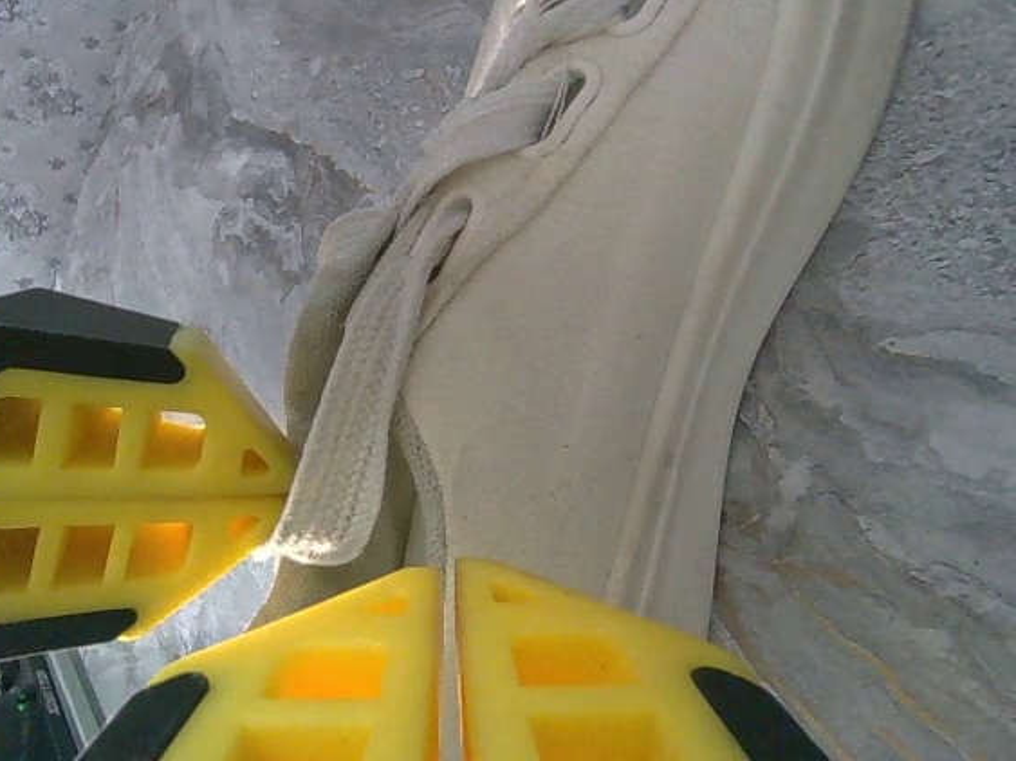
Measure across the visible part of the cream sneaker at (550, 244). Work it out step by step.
Physical span ≈ 8.4 cm
Edge pixels: (401, 194), (770, 319)
Span in pixels = √((770 - 401)² + (319 - 194)²) = 390 px
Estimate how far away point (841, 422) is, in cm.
14.5
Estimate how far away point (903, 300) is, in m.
0.141
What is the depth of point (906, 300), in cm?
14.1
